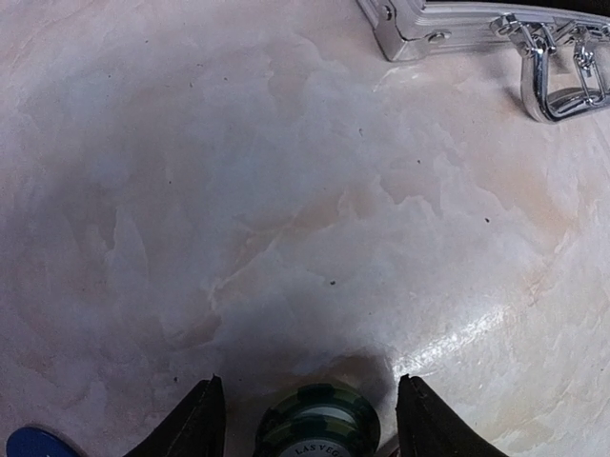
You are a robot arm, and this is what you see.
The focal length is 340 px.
1. What is the distance between the camera and the spot at pixel x=383, y=128? (in inches)
Roughly 4.3 inches
2. Please report the distance between the lens and the spot at pixel x=122, y=328. (in inches)
Roughly 3.8 inches
3. What's the distance to the spot at pixel x=304, y=390 from the camera position? (in inches)
Roughly 3.7 inches
4. please estimate depth for the spot at pixel x=343, y=445
(in inches)
Roughly 3.2 inches
5. please estimate depth for the spot at pixel x=44, y=420
(in inches)
Roughly 3.4 inches
6. Let me know the depth of the spot at pixel x=220, y=208. (in inches)
Roughly 4.0 inches
